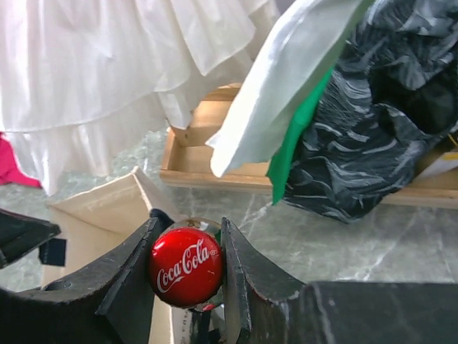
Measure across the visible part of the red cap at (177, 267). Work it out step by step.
Real size ≈ 2.0 cm
Opposite edges: (149, 267), (222, 267)
Size in pixels = 222 − 149 = 73 px
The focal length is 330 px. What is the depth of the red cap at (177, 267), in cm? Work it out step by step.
Distance from the camera = focal length × real size ÷ size in pixels = 330 × 2.0 ÷ 73 = 9.0 cm
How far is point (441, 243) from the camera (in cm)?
55.7
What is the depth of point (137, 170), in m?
0.43
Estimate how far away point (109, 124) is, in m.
0.46
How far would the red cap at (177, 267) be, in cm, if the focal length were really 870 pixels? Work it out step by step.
Distance from the camera = focal length × real size ÷ size in pixels = 870 × 2.0 ÷ 73 = 23.8 cm
